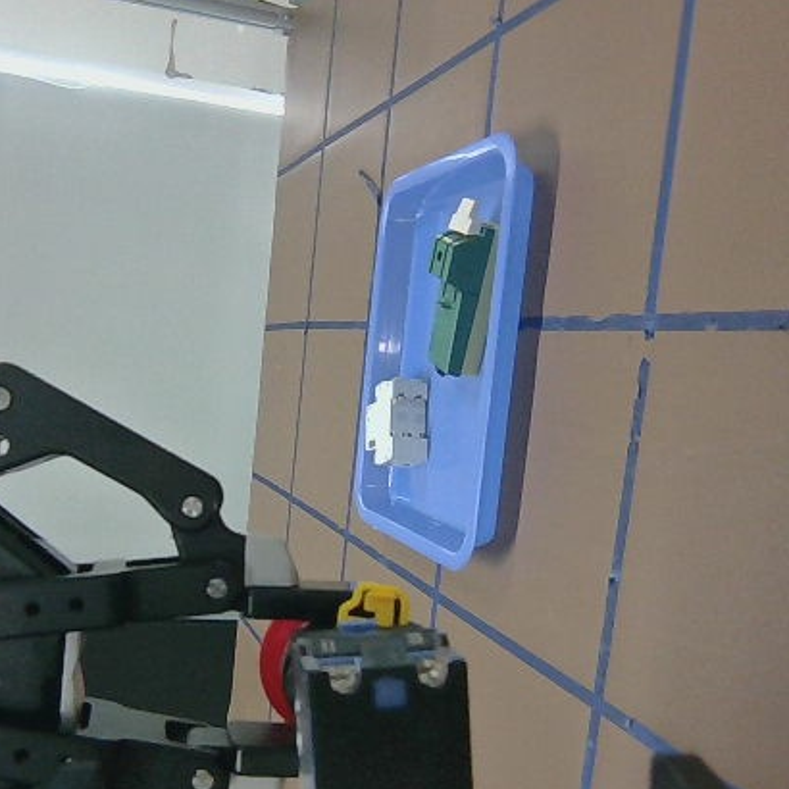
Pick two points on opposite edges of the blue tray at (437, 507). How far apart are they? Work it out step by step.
Actual size ≈ 33.2 cm
Opposite edges: (419, 551), (462, 149)
Size in pixels = √((462 − 419)² + (551 − 149)²) = 404 px
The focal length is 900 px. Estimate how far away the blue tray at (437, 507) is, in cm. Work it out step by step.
Distance from the camera = focal length × actual size / size in pixels = 900 × 33.2 / 404 = 74.0 cm
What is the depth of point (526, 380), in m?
0.663
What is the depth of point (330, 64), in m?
1.178
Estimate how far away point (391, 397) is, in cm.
81.9
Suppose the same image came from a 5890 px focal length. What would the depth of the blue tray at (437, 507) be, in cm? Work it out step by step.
Distance from the camera = focal length × actual size / size in pixels = 5890 × 33.2 / 404 = 484.0 cm
